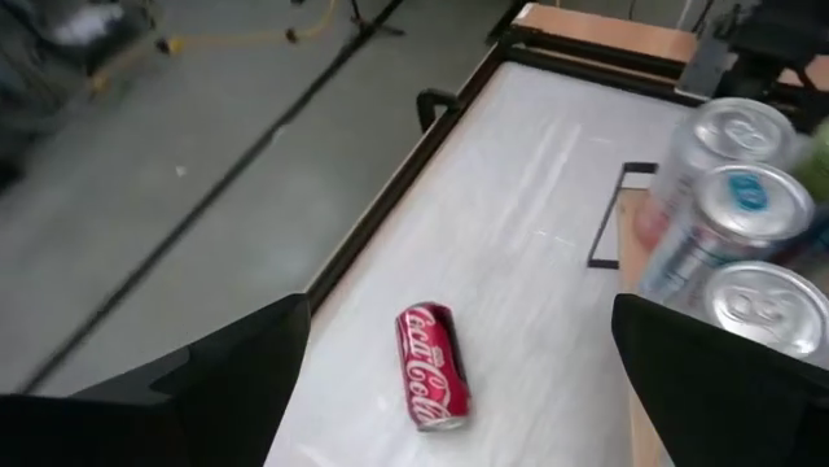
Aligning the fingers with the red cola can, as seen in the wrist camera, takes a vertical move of 8.5 inches down.
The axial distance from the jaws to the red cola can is 9.2 inches.
